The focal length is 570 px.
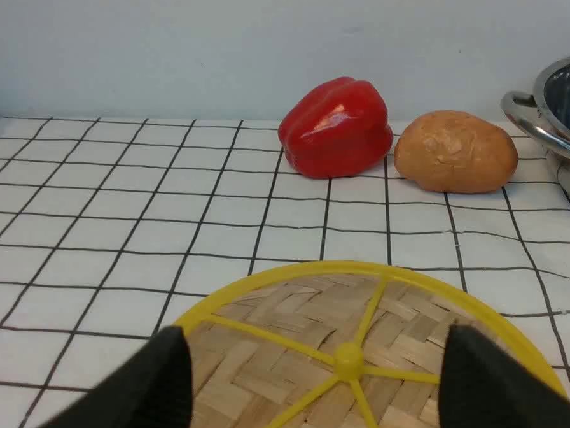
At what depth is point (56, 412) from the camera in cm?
30.2

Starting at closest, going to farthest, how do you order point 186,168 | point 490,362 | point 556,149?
point 490,362 < point 556,149 < point 186,168

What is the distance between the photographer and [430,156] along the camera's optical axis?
0.44m

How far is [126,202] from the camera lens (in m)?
0.46

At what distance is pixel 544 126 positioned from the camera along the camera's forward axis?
395 mm

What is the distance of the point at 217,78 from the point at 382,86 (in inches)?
6.32

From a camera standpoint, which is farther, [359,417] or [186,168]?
[186,168]

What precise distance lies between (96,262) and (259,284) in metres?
0.12

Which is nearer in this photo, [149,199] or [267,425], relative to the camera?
[267,425]

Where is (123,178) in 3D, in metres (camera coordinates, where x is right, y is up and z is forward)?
(-0.137, 0.030, 0.494)

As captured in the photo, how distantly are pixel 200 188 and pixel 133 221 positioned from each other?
0.211 ft

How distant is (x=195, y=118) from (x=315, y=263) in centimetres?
26.8

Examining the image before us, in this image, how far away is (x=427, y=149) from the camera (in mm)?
436

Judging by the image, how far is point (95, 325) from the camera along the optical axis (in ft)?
1.15

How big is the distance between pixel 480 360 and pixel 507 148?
14.56 inches

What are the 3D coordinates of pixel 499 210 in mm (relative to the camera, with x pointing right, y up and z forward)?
(166, 3, 438)

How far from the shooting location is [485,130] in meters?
0.43

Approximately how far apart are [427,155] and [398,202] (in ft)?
0.14

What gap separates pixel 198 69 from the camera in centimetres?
56.0

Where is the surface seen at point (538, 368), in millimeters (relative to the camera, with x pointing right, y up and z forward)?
(136, -83, 303)

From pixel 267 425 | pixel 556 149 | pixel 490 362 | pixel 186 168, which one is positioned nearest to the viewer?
pixel 490 362

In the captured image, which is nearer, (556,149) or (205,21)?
(556,149)

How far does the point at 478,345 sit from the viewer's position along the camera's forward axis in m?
0.10
